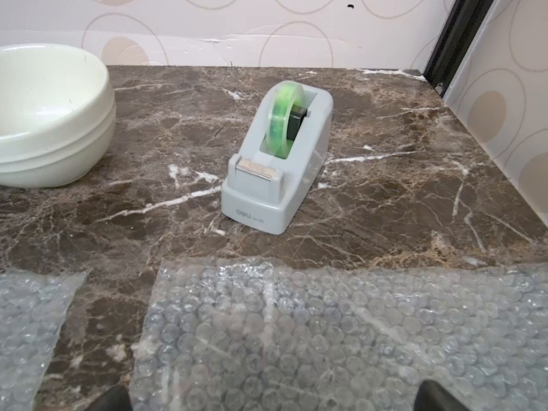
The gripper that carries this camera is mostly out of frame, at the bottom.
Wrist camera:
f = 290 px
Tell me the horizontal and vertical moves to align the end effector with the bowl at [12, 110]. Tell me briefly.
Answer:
About 21.4 cm left and 6.5 cm up.
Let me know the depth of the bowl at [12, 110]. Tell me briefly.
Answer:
Approximately 23.6 cm.
